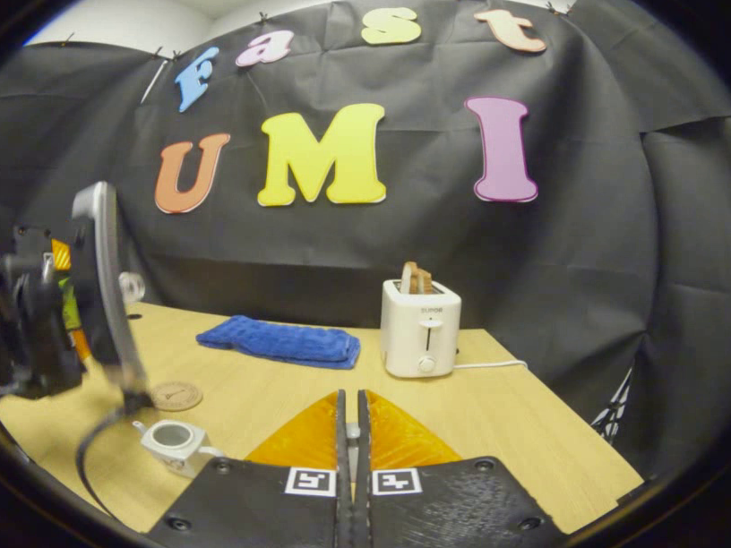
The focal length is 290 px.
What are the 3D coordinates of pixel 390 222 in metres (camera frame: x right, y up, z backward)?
(0.056, 0.131, -0.640)

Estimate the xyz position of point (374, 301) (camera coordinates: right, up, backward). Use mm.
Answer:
(23, -73, -678)

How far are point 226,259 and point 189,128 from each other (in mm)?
590

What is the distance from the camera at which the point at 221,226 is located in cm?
73.6

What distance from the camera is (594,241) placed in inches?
19.78

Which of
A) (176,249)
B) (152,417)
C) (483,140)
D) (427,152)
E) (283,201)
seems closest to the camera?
(152,417)

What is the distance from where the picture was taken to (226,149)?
72.9cm

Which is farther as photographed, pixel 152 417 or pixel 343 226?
pixel 343 226

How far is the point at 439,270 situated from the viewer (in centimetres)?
63.4

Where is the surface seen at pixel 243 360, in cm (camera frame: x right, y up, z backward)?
(-23.6, -19.3, -50.4)

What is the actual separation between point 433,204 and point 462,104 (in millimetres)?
314

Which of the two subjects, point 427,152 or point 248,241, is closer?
point 427,152

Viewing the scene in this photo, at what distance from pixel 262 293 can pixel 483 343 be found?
0.559m

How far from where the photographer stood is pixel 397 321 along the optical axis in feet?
1.451

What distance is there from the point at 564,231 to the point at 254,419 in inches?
27.60

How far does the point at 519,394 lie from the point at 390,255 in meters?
0.425

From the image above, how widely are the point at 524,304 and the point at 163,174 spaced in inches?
46.78

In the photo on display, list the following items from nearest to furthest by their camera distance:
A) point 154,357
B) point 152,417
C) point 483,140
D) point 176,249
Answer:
point 152,417
point 154,357
point 483,140
point 176,249

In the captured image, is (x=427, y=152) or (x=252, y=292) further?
(x=252, y=292)

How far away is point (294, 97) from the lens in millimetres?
672

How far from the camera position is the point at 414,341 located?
43.5 cm

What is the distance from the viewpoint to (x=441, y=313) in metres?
0.422

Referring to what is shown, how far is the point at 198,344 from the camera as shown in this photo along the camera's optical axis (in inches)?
21.84
